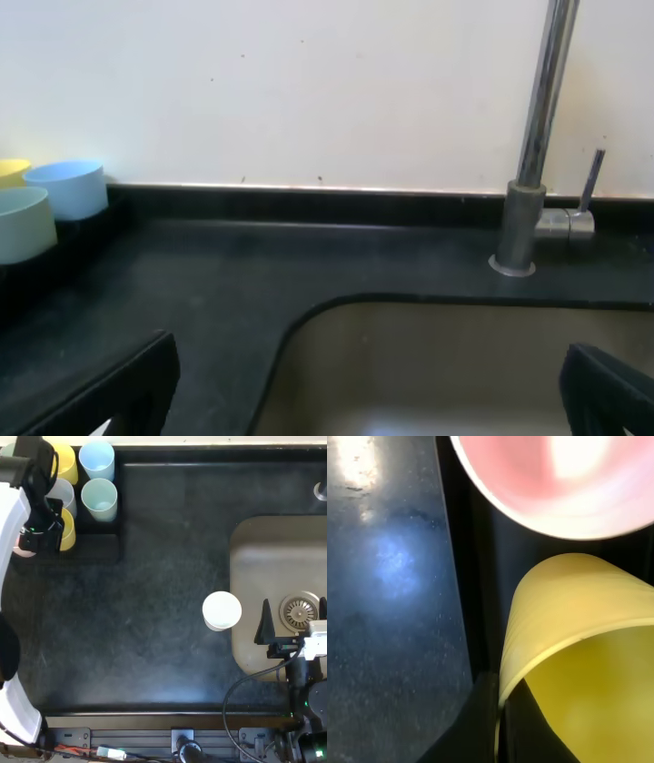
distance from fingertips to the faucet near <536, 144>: 320 mm
